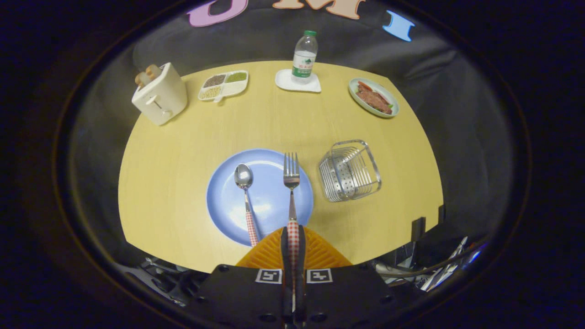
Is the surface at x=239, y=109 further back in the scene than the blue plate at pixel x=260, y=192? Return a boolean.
true

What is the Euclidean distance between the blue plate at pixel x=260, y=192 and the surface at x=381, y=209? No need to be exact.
280 mm

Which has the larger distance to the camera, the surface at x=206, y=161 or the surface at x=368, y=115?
the surface at x=368, y=115

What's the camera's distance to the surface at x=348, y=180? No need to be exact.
314 mm

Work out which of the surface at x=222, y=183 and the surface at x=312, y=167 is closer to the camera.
the surface at x=222, y=183

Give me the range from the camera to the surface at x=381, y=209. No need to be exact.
302 mm

